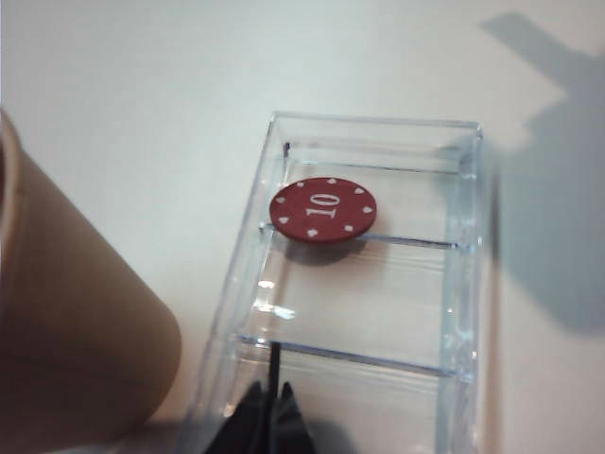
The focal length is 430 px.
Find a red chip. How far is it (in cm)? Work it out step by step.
Pixel: (316, 210)
Edge pixels: (269, 210), (375, 210)
Size in pixels = 375 − 269 = 106 px
True size ≈ 3.7 cm
Depth = focal length × true size ÷ size in pixels = 430 × 3.7 ÷ 106 = 15.0 cm
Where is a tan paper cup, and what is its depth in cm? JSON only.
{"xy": [91, 340], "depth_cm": 9.0}
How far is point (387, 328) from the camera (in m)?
0.144
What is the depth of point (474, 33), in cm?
20.3
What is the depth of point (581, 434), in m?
0.124
